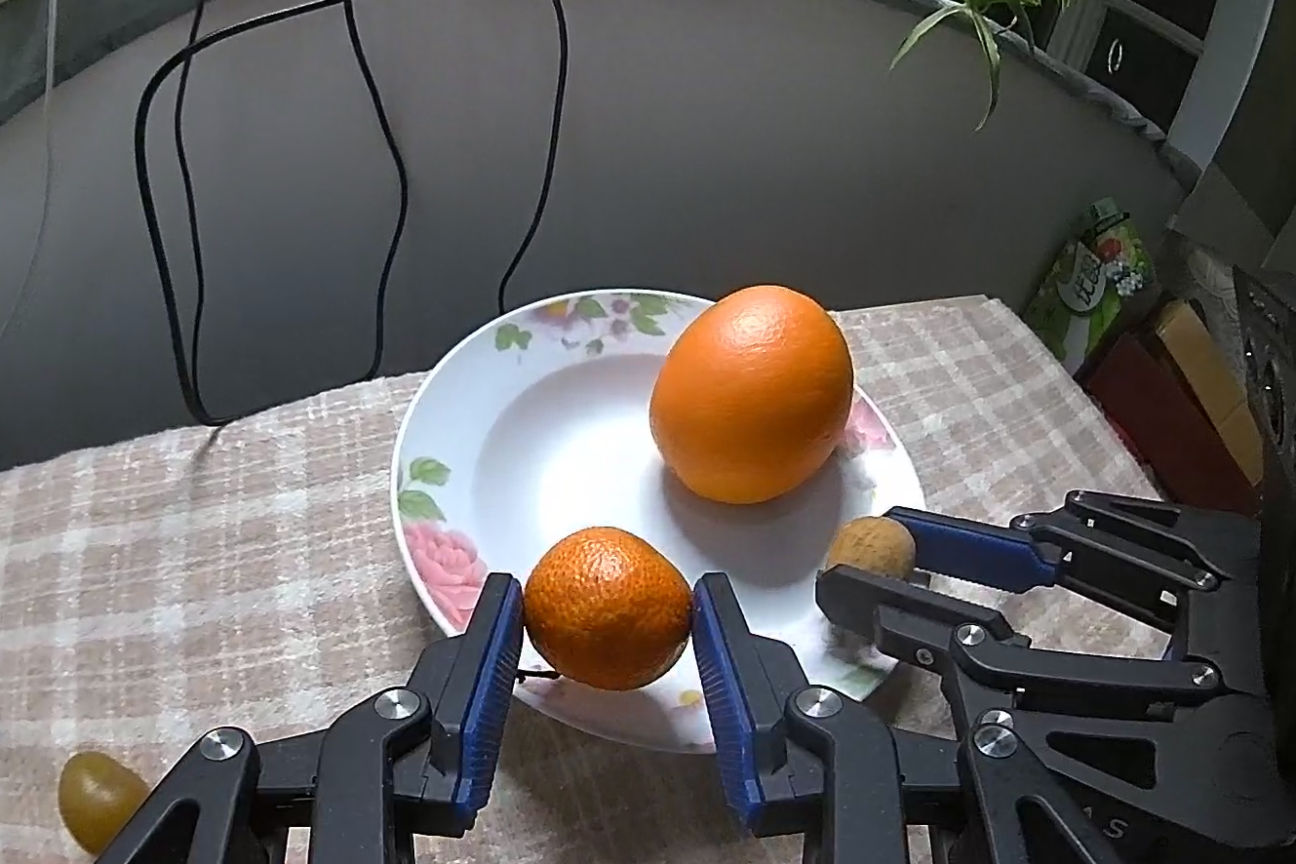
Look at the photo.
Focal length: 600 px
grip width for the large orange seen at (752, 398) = 2.9 in.
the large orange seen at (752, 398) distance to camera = 6.8 in.
